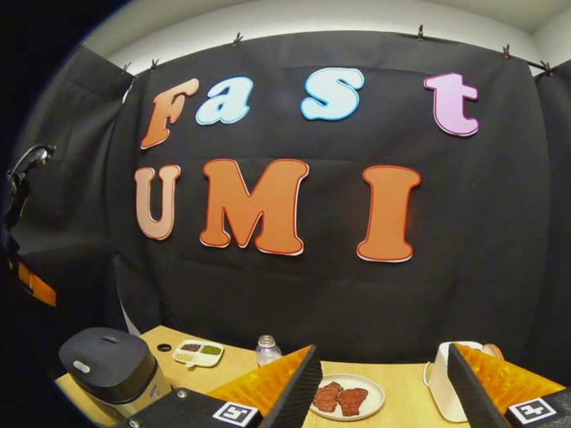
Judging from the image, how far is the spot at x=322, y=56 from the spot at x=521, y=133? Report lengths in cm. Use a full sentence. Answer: In the real scene, the spot at x=322, y=56 and the spot at x=521, y=133 are separated by 75.8 centimeters, point to point.
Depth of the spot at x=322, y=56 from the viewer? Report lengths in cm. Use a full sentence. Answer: Looking through the camera, the spot at x=322, y=56 is about 75.8 centimeters away.
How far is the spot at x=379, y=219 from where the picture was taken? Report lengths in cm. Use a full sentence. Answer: From the lens, the spot at x=379, y=219 is about 67.6 centimeters away.
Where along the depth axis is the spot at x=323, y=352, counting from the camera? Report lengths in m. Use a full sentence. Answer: The camera is separated from the spot at x=323, y=352 by 0.709 meters.
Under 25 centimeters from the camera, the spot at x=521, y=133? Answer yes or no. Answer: no
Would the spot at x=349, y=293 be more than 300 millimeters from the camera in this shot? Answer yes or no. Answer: yes
